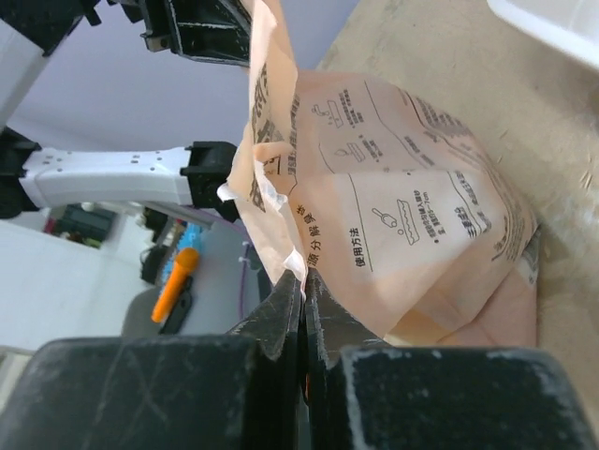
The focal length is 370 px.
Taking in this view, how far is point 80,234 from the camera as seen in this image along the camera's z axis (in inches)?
107.06

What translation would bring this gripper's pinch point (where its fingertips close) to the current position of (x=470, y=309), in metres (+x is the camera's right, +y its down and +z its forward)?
(0.090, 0.025, 0.048)

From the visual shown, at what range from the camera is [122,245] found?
2.884 metres

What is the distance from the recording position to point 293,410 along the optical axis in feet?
0.202

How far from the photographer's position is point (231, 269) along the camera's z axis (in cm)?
64.3

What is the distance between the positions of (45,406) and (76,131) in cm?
81.1

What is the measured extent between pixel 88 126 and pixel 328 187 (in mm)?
694

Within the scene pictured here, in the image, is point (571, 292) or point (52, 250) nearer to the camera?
point (571, 292)

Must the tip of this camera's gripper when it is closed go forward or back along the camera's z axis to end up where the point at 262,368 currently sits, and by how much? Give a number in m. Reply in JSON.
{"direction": "back", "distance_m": 0.110}

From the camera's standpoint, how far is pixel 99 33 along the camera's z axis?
0.593 m

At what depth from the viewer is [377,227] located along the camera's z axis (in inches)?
6.57

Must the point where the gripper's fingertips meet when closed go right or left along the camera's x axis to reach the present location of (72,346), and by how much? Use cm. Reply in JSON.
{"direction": "left", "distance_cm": 2.1}

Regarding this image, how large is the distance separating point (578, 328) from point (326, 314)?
0.577 feet

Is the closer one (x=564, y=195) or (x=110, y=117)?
(x=564, y=195)

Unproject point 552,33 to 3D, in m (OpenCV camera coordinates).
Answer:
(0.117, -0.094, 0.173)

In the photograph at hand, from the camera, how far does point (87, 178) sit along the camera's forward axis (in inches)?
17.19

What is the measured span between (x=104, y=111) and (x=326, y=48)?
428mm

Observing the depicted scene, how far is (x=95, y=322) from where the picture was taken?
2413 mm

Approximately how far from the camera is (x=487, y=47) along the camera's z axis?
0.323 m

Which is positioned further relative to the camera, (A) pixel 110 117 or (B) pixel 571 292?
(A) pixel 110 117

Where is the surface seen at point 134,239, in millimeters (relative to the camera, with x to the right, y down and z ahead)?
(-1402, 71, 2975)

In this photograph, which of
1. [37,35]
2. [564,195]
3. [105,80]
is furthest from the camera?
[105,80]

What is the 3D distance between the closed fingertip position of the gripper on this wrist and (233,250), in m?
0.539

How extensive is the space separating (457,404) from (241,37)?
0.857 feet

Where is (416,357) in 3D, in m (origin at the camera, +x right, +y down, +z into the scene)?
(0.010, 0.011, 0.033)

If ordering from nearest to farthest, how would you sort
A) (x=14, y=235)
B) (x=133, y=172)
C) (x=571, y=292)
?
(x=571, y=292), (x=133, y=172), (x=14, y=235)

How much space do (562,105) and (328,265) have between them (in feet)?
0.700
